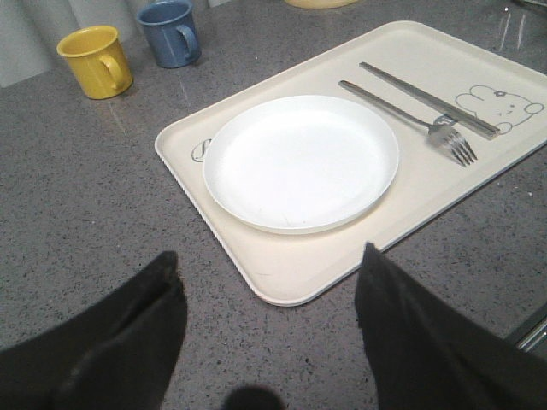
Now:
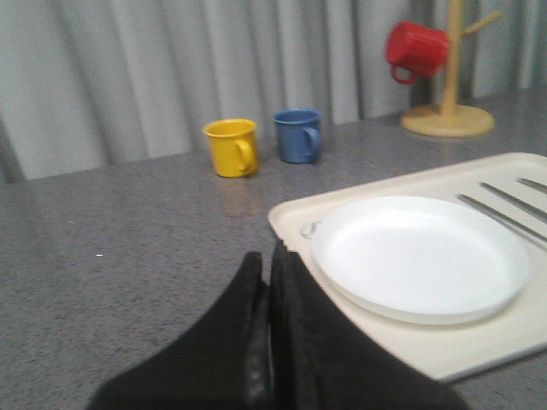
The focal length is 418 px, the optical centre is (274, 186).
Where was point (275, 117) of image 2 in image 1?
[140, 17]
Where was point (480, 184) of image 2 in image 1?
[359, 64]
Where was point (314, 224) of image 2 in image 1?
[203, 143]
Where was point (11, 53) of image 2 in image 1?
out of view
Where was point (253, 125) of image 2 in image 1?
[115, 32]
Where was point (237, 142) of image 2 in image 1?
[101, 59]
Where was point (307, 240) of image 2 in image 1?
[198, 164]
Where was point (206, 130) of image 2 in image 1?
[61, 49]
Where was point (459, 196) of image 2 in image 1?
[340, 83]
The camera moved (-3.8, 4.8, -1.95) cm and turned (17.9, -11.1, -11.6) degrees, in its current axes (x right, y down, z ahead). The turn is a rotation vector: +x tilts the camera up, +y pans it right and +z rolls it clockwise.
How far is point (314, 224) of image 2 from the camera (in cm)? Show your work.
Match in image 1: (203, 143)
Lens distortion: small
Corrected for the turn = (203, 143) rotated by (-17.9, 11.1, 11.6) degrees = (281, 269)
Disparity in y = 269 − 224 = 45 px
Pixels from centre = 269 − 186 = 83 px
Depth = (focal length × move down − pixels from centre × move ahead) / disparity = (418 × 4.8 − 83 × (-1.95)) / 45 = (2006.4 − (-161.85)) / 45 = 2168.25 / 45 = 48.2 cm
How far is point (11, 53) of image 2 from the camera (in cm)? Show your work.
Match in image 1: out of view, so can't triangulate
Depth by eye ≈ 60.6 cm
